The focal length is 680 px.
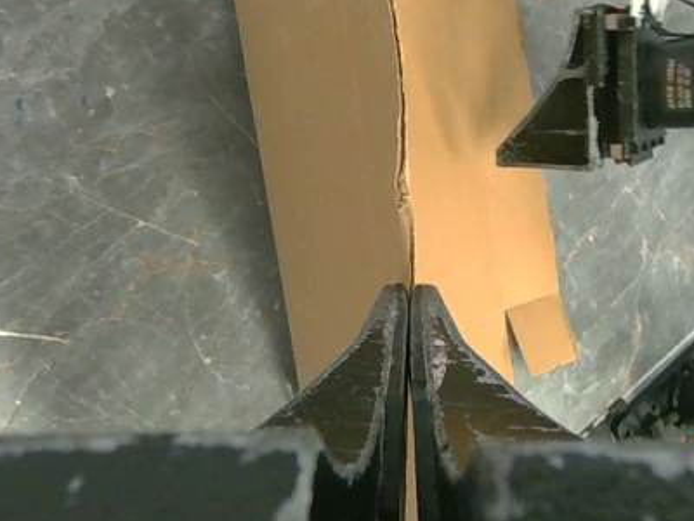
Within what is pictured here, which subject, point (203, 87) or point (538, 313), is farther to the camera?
point (538, 313)

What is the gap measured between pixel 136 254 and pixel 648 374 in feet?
1.581

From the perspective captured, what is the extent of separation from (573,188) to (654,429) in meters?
0.248

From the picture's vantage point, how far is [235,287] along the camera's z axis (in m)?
0.440

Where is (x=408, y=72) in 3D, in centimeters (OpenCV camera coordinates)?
(4.4, -13.5, 47.5)

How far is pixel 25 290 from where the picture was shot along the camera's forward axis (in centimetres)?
38.6

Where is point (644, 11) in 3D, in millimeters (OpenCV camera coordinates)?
(185, -155, 394)

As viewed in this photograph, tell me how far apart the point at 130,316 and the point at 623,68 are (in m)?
0.329

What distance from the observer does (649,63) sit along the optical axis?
0.386m

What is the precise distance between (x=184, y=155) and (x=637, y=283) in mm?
429

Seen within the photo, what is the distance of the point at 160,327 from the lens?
1.381ft

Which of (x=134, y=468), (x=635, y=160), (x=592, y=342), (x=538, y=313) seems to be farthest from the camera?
(x=592, y=342)

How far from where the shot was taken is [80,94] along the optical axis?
0.388 m

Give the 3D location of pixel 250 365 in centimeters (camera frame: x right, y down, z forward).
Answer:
(-6.1, 6.7, 45.0)

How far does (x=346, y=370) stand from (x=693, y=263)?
0.658m

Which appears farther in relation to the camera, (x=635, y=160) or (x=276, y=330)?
(x=276, y=330)

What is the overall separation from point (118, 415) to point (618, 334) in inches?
16.90

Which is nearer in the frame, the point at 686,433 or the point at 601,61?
the point at 601,61

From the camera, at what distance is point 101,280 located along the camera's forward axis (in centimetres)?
40.3

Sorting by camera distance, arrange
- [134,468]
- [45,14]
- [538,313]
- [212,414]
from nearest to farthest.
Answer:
[134,468] < [45,14] < [212,414] < [538,313]

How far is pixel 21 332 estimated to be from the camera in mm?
388

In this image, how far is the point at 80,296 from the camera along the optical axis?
399 millimetres

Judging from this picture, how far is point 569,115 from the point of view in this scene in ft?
1.371
